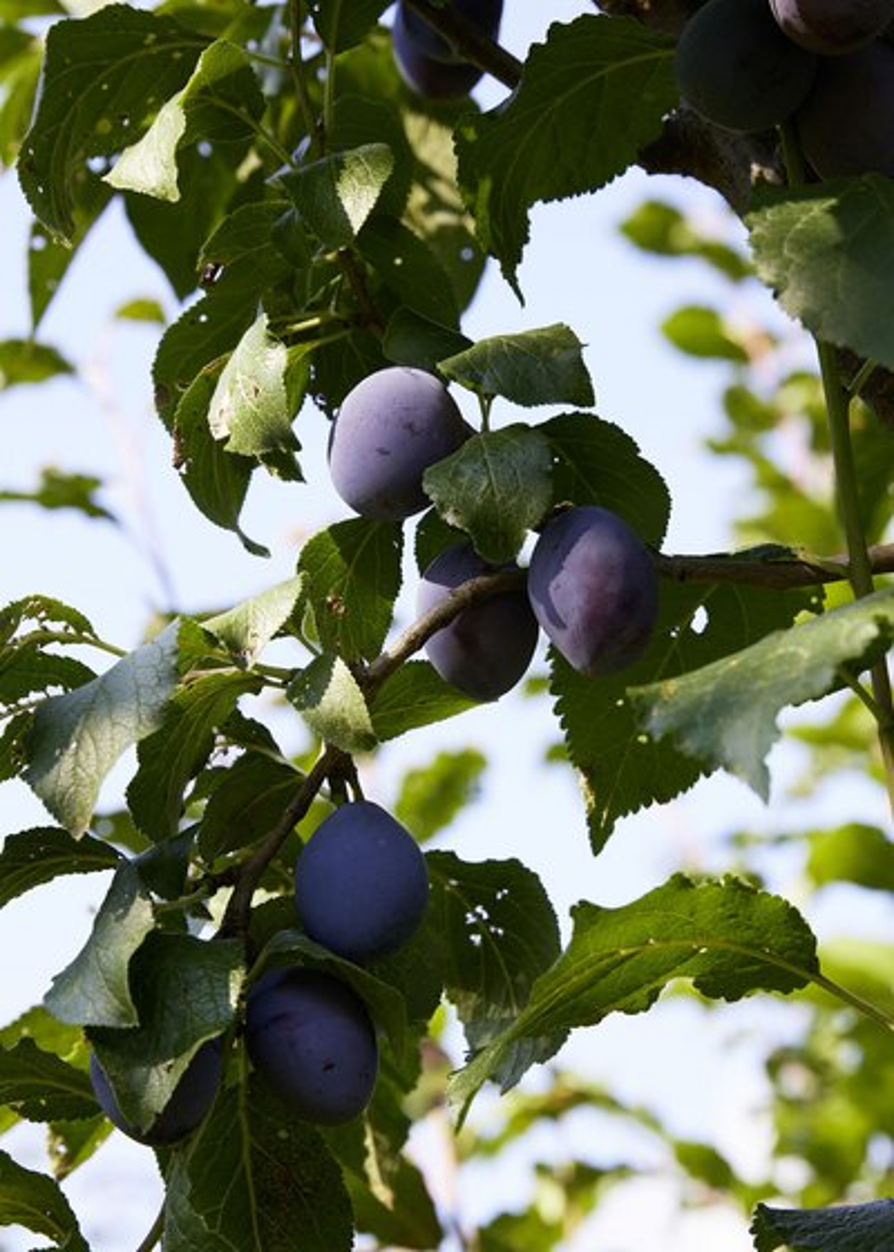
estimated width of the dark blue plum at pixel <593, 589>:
3.2 cm
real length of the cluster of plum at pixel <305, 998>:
10.4 cm
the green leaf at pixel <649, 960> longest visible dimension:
10.0 cm
